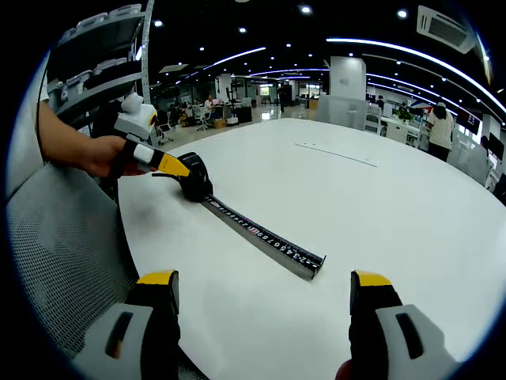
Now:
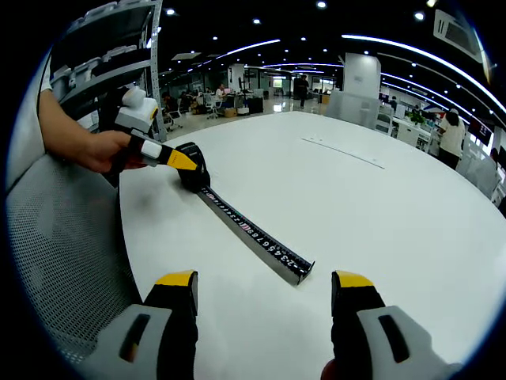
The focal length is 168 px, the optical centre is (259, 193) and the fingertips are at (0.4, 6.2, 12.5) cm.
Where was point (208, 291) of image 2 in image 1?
[215, 296]
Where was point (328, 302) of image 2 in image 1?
[347, 301]
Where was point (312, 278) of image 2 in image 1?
[325, 271]
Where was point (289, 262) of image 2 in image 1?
[302, 259]
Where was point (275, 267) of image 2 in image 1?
[288, 265]
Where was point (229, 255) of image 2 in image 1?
[241, 258]
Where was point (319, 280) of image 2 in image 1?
[331, 273]
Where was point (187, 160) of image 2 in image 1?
[181, 166]
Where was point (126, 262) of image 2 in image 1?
[133, 275]
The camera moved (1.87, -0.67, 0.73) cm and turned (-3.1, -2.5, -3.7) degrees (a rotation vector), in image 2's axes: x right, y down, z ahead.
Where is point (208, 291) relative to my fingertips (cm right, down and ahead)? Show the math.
Match in image 1: (215, 296)
Lens distortion: too large to triangulate
Depth by eye ≈ 15.8 cm
Right of the camera ≈ -5.7 cm
Down from the camera ≈ 10.9 cm
Offset = (right, down, depth) - fingertips = (-5.7, 10.9, 15.8) - (0.4, 6.2, 12.5) = (-6.1, 4.7, 3.3) cm
Between the fingers? no
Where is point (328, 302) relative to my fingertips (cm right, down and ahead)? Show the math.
Match in image 1: (347, 301)
Lens distortion: too large to triangulate
Depth by eye ≈ 14.3 cm
Right of the camera ≈ 7.4 cm
Down from the camera ≈ 11.8 cm
Offset = (right, down, depth) - fingertips = (7.4, 11.8, 14.3) - (0.4, 6.2, 12.5) = (7.0, 5.6, 1.8) cm
Between the fingers? no
